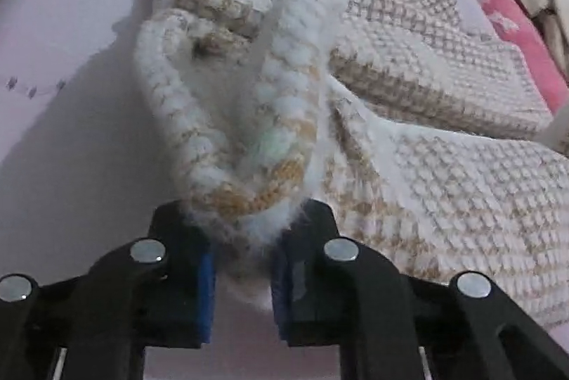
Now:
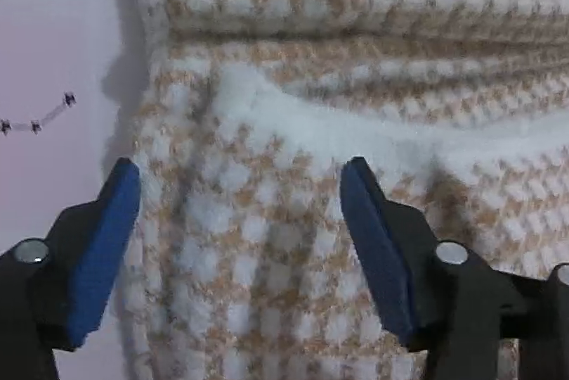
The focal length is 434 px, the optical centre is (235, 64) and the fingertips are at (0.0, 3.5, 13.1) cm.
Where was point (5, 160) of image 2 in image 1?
out of view
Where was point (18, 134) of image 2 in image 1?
[17, 94]
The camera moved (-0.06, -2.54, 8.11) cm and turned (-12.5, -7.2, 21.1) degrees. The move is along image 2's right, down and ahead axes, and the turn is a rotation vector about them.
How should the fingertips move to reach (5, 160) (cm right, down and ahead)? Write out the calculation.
In image 1: out of view, so can't triangulate
Depth by eye ≈ 15.3 cm
Right of the camera ≈ -9.1 cm
Down from the camera ≈ 3.8 cm
Offset = (right, down, depth) - fingertips = (-9.1, 3.8, 15.3) - (0.0, 3.5, 13.1) = (-9.1, 0.3, 2.2) cm
If I closed now, would that point be between the fingertips? no
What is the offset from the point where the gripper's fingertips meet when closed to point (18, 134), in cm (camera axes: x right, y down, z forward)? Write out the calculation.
In image 1: (17, 94)
Lens distortion: large, but it mostly cancels out here
With the camera's turn undone = (17, 94) rotated by (12.5, 7.2, -21.1) degrees = (89, 65)
Parallax in x = 89 - 18 = 71 px
Pixels from centre = 89 - 235 = -146 px
Depth = (focal length * move right - pixels from centre * move ahead) / parallax = (434 * (-0.06) - (-146) * 8.11) / 71 = (-26.04 - (-1184.06)) / 71 = 1158.02 / 71 = 16.3 cm
Right of the camera ≈ -9.1 cm
Down from the camera ≈ 2.9 cm
Offset = (right, down, depth) - fingertips = (-9.1, 2.9, 16.3) - (0.0, 3.5, 13.1) = (-9.1, -0.6, 3.2) cm
If I closed now, would that point be between the fingertips? no
